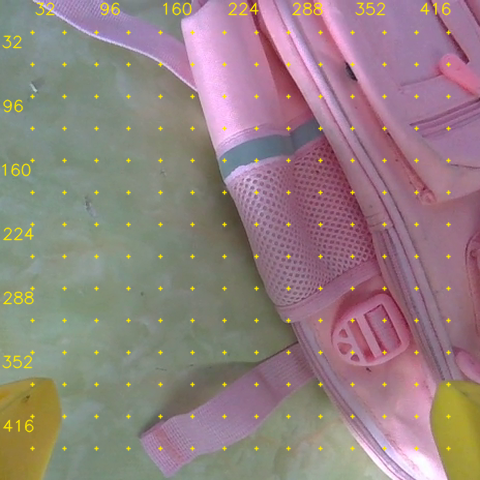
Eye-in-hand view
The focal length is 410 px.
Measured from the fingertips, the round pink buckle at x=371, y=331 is 5.0 inches away.
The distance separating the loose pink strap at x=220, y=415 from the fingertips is 5.6 inches.
